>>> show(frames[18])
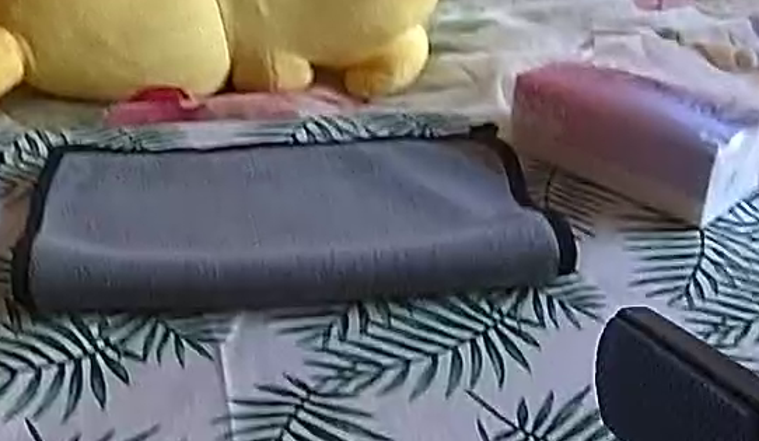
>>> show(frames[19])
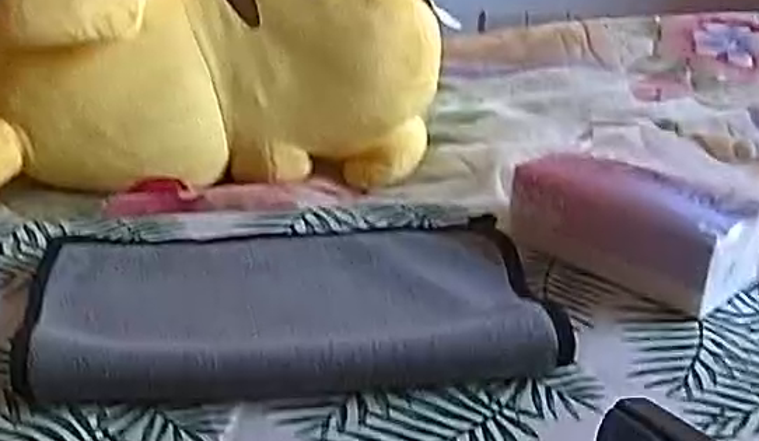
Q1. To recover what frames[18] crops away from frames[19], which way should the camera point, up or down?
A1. Up

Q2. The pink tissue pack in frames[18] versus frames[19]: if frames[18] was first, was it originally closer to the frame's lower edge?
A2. No

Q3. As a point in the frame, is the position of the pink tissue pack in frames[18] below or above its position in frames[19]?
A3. Above

